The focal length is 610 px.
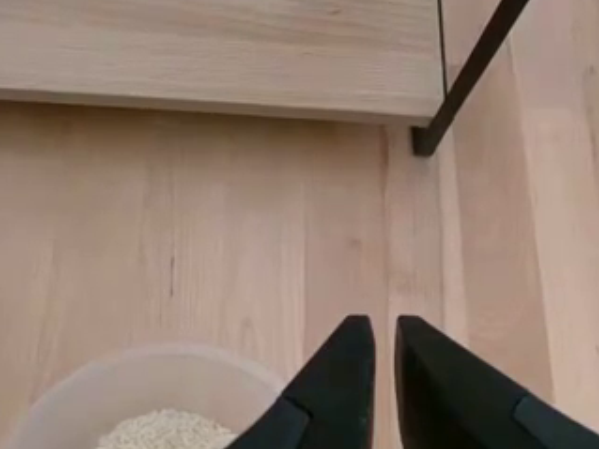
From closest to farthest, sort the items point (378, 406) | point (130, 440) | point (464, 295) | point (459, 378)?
point (459, 378) → point (130, 440) → point (378, 406) → point (464, 295)

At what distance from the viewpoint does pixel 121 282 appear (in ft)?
1.115

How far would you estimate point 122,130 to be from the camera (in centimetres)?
37.2

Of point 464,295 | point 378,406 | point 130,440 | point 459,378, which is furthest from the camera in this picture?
point 464,295

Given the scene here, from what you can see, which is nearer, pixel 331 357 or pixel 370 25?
pixel 331 357

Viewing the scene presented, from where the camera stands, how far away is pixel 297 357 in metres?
0.331

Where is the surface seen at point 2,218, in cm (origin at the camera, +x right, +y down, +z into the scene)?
(-16.6, -0.3, 34.8)

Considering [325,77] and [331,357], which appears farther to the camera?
[325,77]

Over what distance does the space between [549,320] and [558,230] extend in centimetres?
5.9

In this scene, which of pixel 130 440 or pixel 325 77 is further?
pixel 325 77

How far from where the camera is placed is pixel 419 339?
0.092m

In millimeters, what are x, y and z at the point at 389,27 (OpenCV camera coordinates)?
(54, -117, 361)

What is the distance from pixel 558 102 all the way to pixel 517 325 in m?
0.160

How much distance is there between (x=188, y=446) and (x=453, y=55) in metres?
0.295

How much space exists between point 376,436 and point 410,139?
182mm

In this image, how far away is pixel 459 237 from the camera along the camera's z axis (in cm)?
36.4

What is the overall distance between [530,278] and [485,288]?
30 mm

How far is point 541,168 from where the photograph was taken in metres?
0.385

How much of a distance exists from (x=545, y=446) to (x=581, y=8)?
454 millimetres

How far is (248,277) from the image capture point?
34.6 centimetres

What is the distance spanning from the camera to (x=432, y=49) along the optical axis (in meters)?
0.358

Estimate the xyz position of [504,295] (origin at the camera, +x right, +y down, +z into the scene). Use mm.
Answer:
(122, 43, 353)

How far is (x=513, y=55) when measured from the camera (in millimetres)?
414
